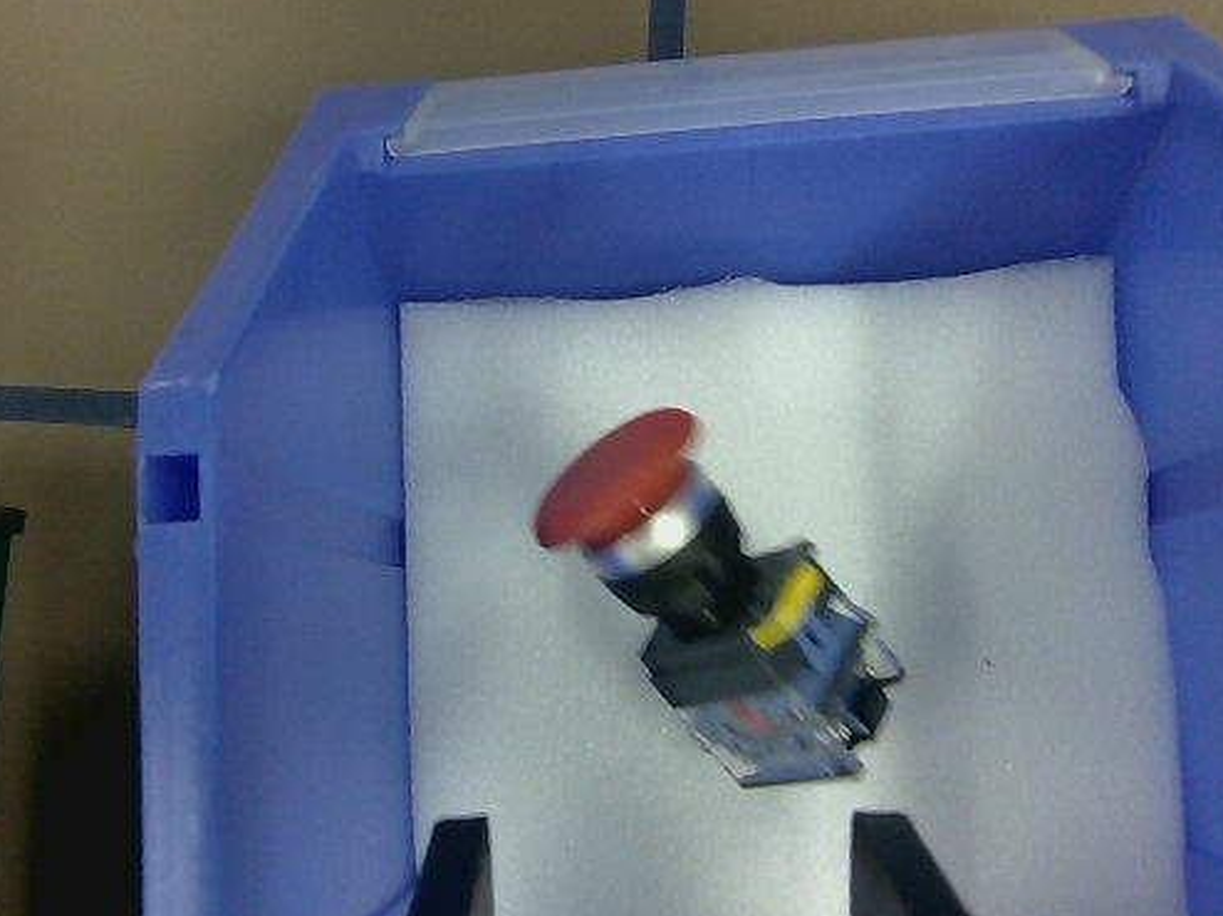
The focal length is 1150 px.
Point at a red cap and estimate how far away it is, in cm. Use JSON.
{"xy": [632, 474], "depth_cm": 22.7}
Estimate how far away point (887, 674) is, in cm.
26.0
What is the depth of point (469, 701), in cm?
27.4
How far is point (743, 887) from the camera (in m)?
0.263
